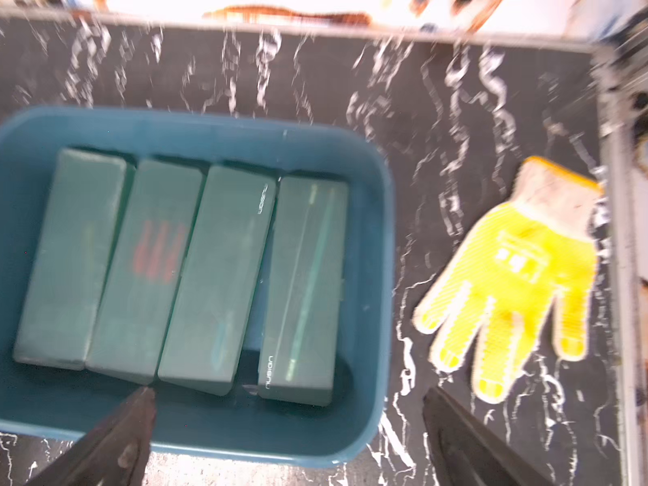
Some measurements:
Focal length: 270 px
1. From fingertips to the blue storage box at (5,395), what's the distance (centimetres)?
Approx. 27.5 cm
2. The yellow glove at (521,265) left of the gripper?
No
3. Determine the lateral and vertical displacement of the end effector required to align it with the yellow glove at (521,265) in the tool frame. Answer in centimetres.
Right by 23.3 cm, down by 5.2 cm
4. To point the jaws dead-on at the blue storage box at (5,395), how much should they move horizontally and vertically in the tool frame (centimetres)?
Left by 23.5 cm, down by 11.5 cm
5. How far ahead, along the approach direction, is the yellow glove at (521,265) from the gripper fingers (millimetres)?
Approx. 177 mm
